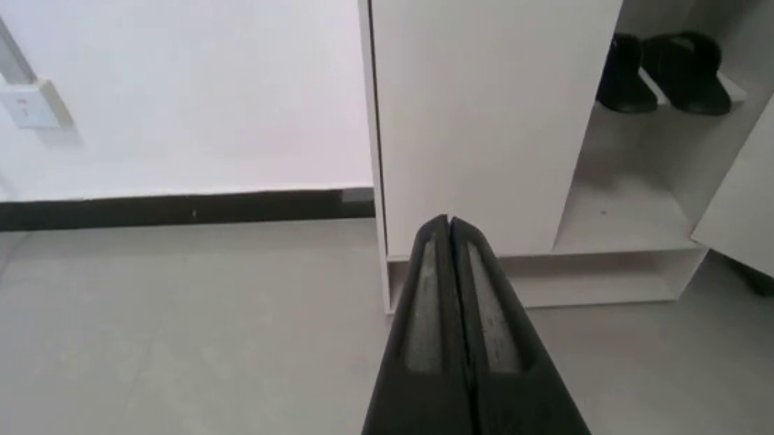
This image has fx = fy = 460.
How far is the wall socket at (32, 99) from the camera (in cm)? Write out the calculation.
Real span ≈ 7.4 cm
Edge pixels: (32, 84), (32, 127)
Span in pixels = 127 − 84 = 43 px
Depth = focal length × real span ÷ span in pixels = 460 × 7.4 ÷ 43 = 79.2 cm
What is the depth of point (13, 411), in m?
0.676
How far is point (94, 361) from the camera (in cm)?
73.4
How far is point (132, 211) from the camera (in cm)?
92.2
